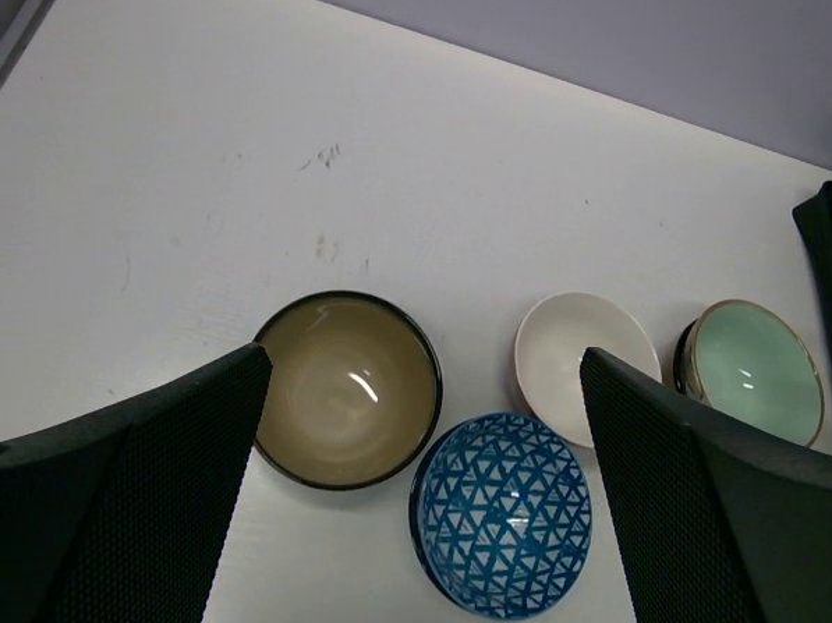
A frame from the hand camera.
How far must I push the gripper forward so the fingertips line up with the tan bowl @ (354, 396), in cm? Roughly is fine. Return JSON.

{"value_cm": 10}

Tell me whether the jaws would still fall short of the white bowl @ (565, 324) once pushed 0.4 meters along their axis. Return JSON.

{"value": false}

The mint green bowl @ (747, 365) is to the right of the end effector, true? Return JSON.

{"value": true}

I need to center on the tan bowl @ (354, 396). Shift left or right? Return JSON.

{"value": "left"}

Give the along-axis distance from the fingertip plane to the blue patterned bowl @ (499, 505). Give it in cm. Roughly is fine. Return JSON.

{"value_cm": 4}

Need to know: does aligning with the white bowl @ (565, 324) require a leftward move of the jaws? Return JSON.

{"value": false}

